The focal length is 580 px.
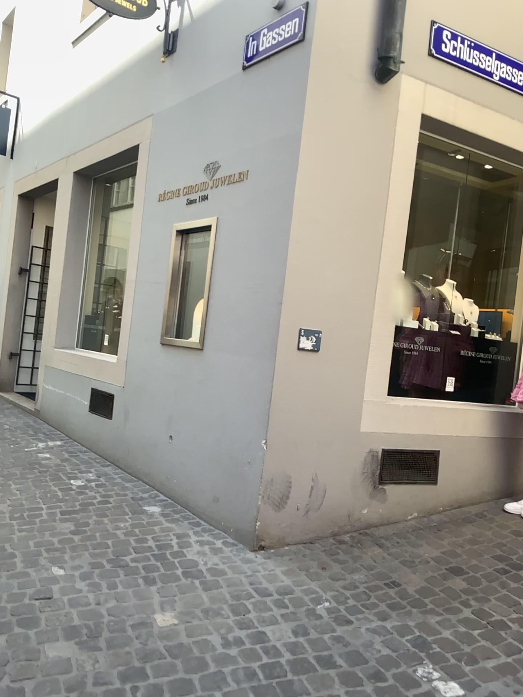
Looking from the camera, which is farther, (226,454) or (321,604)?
(226,454)

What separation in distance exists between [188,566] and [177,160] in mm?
2742

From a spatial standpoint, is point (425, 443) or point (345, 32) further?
point (425, 443)

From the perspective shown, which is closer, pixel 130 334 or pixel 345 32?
pixel 345 32

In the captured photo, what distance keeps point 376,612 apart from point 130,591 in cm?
108

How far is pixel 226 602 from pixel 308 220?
6.36 ft

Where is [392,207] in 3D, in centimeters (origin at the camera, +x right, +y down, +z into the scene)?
(76, -82, 341)

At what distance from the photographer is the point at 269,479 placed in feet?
10.3

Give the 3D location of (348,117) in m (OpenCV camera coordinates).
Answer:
(0.48, -1.28, 3.22)

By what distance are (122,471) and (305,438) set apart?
1707 millimetres

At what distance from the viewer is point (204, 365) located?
3.60 meters

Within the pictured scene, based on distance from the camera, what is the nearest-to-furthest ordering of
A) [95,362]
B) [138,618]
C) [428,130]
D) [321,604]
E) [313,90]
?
1. [138,618]
2. [321,604]
3. [313,90]
4. [428,130]
5. [95,362]

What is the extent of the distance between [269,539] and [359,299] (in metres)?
1.43

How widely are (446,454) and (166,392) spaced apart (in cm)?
189

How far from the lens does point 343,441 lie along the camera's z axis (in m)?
3.32

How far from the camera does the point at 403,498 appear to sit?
3596mm

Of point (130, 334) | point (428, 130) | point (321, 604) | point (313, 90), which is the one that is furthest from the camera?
point (130, 334)

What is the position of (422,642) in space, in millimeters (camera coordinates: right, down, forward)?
(647, 1202, 2348)

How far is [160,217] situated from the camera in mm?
4242

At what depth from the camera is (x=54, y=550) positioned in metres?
2.86

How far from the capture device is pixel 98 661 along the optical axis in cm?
205

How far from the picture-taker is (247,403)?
3.24m

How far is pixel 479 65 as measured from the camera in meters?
3.64
